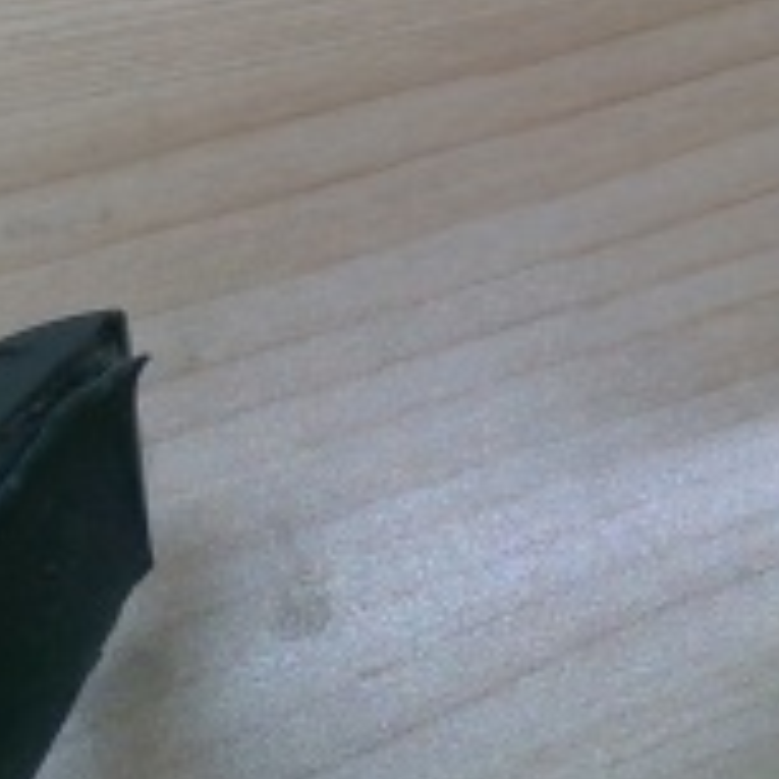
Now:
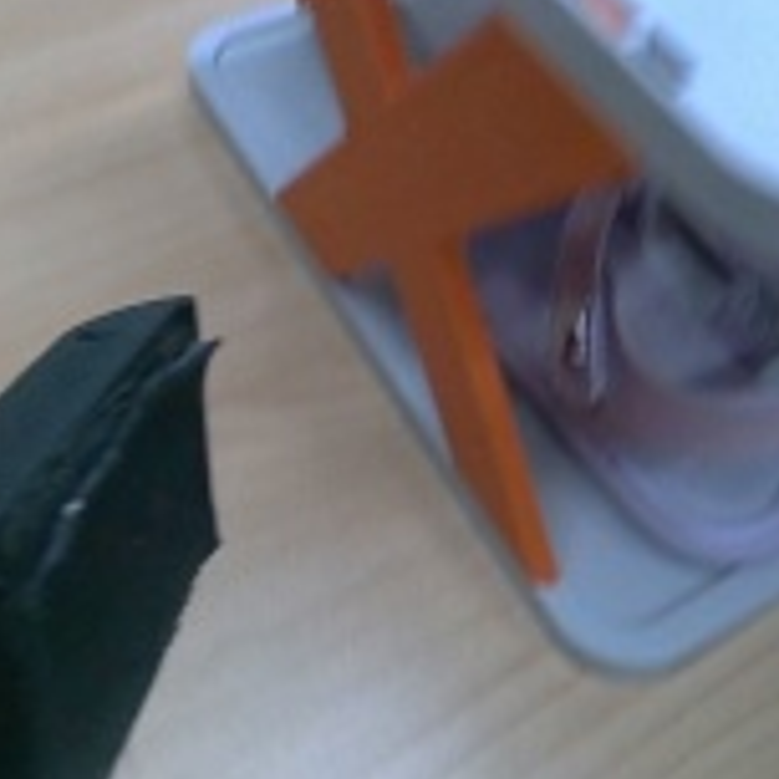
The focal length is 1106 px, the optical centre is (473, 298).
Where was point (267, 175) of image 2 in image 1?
out of view
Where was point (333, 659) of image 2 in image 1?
out of view
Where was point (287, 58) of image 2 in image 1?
out of view
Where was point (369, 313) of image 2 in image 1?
out of view
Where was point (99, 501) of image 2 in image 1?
on the gripper
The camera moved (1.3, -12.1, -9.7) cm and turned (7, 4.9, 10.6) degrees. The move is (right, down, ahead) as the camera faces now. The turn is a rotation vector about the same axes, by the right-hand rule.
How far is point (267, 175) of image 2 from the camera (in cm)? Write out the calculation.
Match in image 1: out of view, so can't triangulate
Depth by eye: about 34.6 cm
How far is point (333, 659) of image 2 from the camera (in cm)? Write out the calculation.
Match in image 1: out of view, so can't triangulate
Depth by eye: about 26.5 cm
